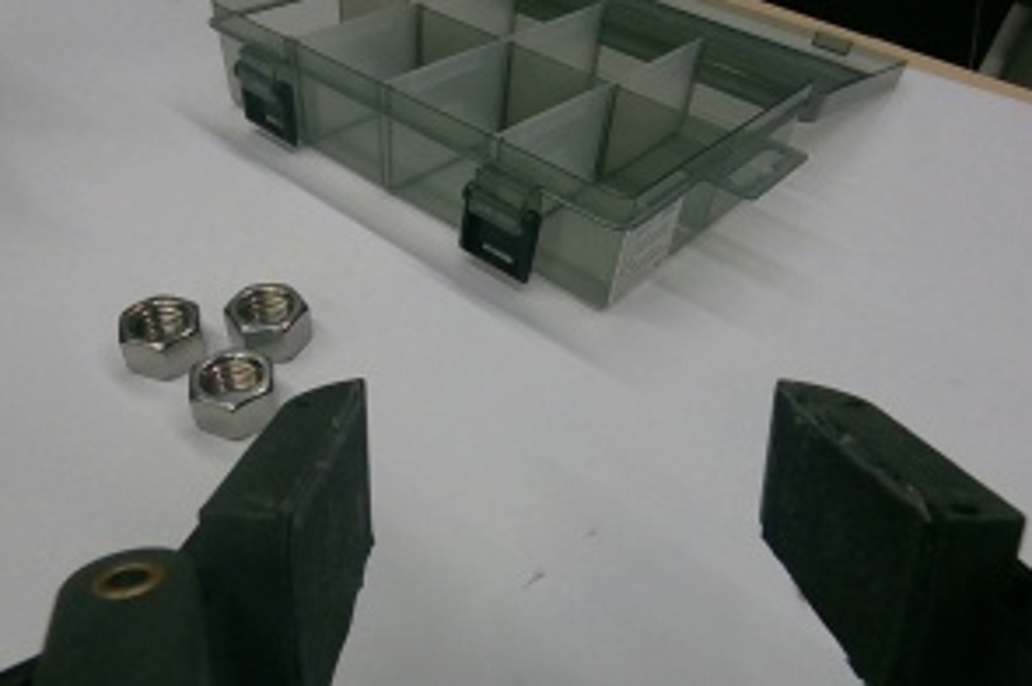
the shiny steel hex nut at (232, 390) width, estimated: 2 cm
